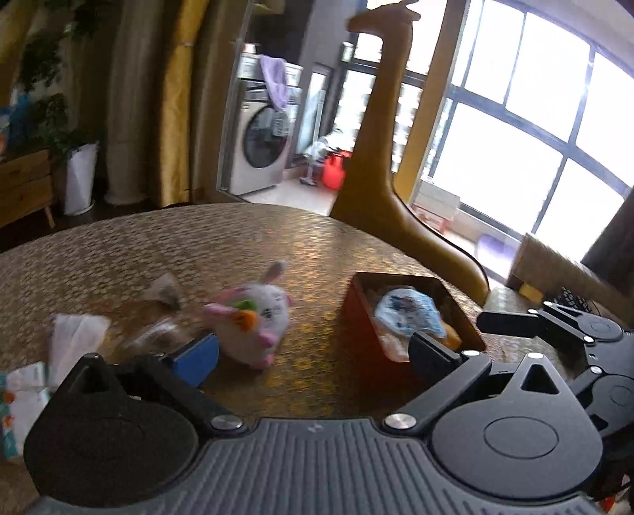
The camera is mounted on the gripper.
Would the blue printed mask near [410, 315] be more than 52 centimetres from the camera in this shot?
nope
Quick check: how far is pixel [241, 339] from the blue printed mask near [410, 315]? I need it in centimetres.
24.1 centimetres
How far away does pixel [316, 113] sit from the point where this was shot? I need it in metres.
2.487 metres
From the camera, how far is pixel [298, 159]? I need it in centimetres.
256.5 centimetres
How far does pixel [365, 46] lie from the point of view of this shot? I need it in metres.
2.240 metres
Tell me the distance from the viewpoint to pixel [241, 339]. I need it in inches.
12.2 inches
